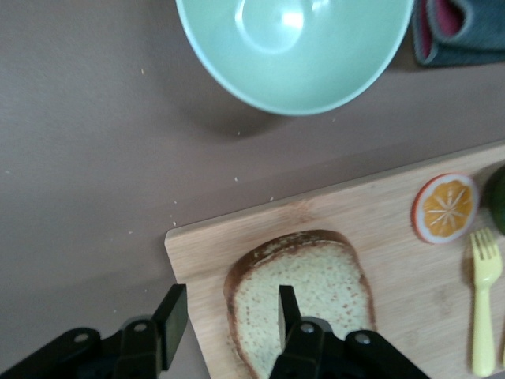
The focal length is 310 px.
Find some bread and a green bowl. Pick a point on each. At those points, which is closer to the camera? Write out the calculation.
Bread: at (312, 260), depth ≈ 21.7 cm
Green bowl: at (289, 57), depth ≈ 19.2 cm
Compare the depths: 19.2 < 21.7
Closer to the camera: green bowl
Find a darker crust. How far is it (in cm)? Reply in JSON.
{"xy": [288, 244], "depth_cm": 21.4}
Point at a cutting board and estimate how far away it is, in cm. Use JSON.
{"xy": [420, 279], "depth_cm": 25.8}
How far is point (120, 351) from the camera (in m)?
0.102
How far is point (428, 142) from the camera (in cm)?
23.9
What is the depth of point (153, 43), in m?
0.190
